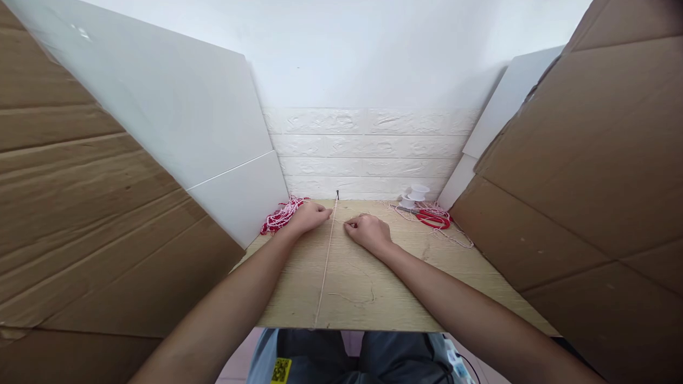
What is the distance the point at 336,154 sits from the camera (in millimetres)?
457

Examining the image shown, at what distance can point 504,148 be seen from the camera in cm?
30.9

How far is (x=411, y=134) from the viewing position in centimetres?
40.9

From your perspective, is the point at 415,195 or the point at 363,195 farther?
the point at 363,195

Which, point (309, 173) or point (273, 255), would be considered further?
point (309, 173)

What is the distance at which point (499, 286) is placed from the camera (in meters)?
0.305

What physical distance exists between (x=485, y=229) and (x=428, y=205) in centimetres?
18.1

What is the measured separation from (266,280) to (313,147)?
0.384m

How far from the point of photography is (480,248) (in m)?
0.371

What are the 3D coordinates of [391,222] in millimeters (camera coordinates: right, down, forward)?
(138, 110, 467)

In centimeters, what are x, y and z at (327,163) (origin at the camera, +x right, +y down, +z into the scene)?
(-3.9, -10.5, 48.0)

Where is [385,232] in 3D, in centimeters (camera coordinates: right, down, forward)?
(10.0, 12.0, 37.7)

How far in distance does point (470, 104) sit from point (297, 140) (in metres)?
0.403

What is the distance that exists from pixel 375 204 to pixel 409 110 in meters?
0.340

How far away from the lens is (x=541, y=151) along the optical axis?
0.830 feet

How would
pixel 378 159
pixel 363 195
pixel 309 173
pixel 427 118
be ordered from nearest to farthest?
pixel 427 118 → pixel 378 159 → pixel 309 173 → pixel 363 195

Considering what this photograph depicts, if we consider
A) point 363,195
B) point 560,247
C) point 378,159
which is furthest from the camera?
point 363,195

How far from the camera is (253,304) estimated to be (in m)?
0.257

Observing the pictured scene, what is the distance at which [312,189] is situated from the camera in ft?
1.816

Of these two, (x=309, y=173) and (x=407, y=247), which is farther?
(x=309, y=173)

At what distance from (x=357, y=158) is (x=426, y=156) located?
186mm

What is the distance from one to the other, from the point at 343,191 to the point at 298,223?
0.766 feet

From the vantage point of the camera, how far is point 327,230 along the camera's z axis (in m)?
0.445
